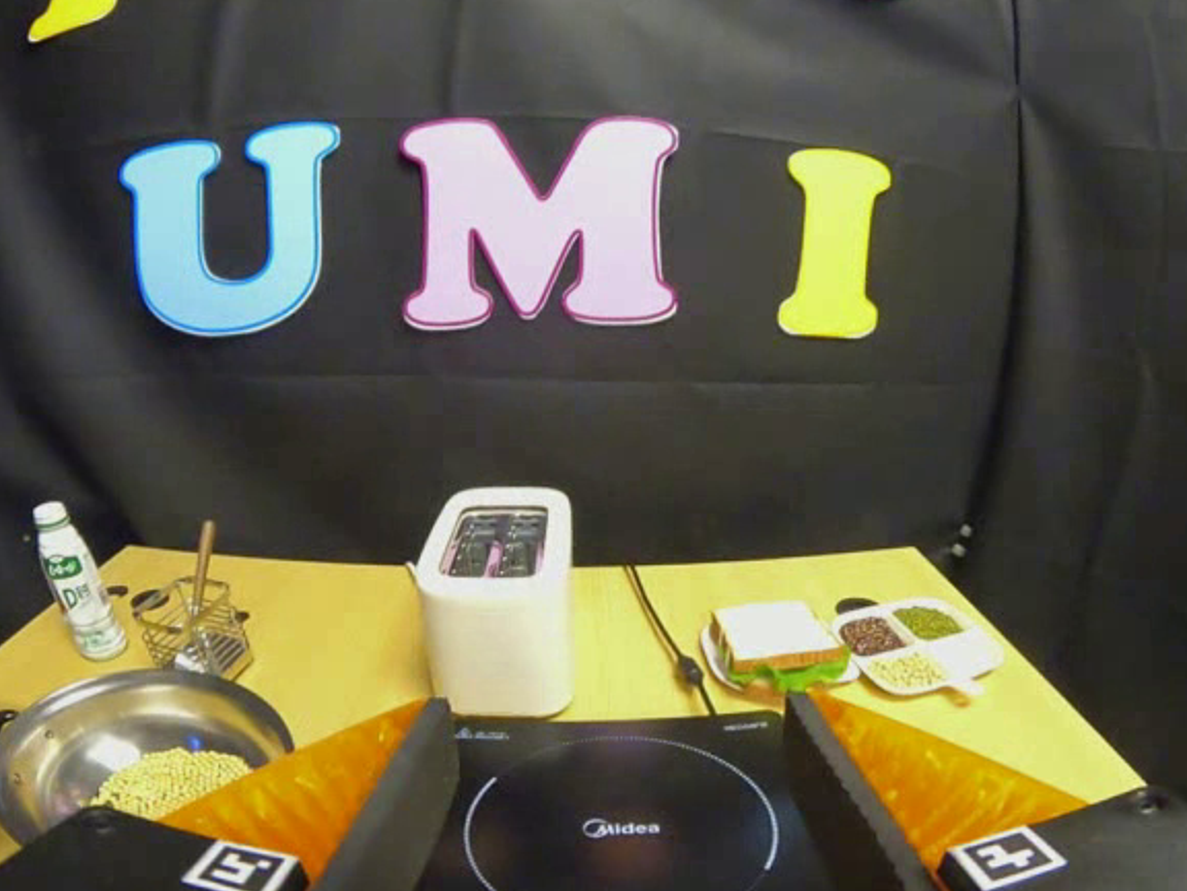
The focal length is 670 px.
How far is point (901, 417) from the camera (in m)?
1.017
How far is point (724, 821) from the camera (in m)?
0.359
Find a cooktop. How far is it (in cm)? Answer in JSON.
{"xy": [619, 873], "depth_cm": 31.2}
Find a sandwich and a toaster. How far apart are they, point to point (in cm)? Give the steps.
Sandwich: pixel (777, 642), depth ≈ 59.2 cm
Toaster: pixel (495, 601), depth ≈ 50.3 cm
Gap in the image plane ≈ 26.4 cm
Depth gap = 59.2 − 50.3 = 8.9 cm
Straight-line distance = √(gap in the image plane² + depth gap²) = √(26.4² + 8.9²) = 27.9 cm
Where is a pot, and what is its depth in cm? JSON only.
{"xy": [134, 739], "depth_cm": 39.3}
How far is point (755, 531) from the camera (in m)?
1.029
